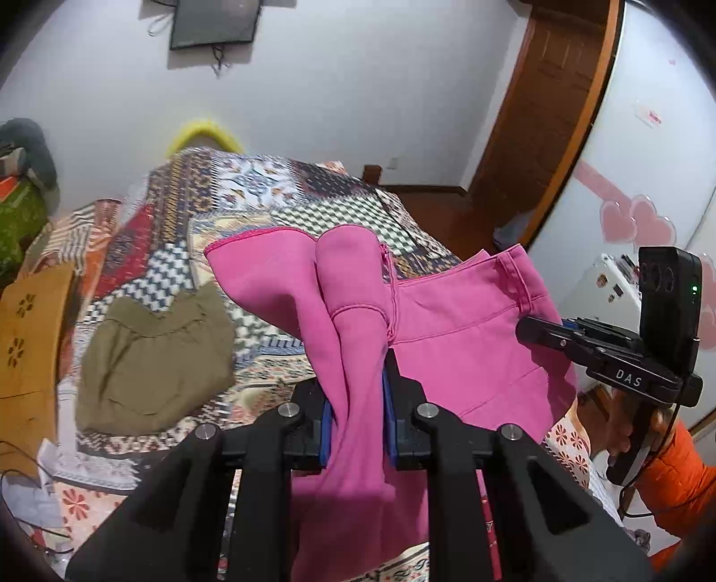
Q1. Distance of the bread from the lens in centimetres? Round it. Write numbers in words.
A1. Not visible

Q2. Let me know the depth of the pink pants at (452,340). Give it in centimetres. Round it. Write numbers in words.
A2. Seventeen centimetres

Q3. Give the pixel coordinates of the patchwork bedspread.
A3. (269,197)

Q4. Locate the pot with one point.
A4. Not visible

